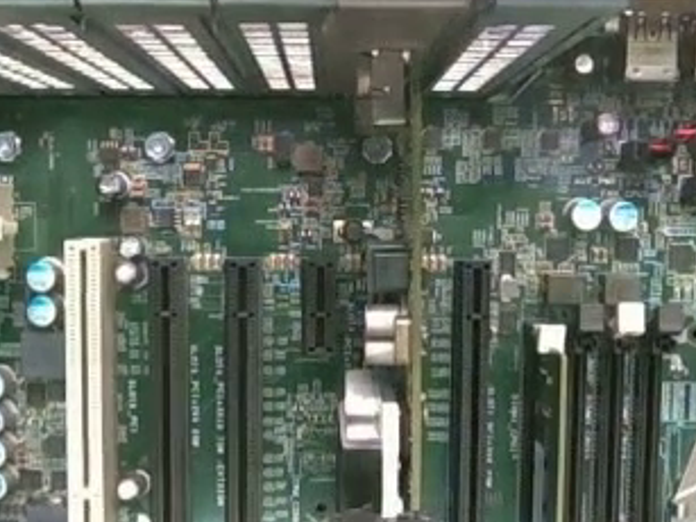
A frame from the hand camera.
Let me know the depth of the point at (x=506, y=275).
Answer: 24.3 cm
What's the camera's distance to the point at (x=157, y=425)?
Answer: 24.2 cm
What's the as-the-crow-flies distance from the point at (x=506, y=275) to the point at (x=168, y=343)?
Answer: 9.3 cm
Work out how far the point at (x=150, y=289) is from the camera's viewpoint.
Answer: 23.8 cm
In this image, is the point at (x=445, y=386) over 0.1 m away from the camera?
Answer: yes
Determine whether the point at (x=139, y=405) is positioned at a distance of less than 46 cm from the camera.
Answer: yes
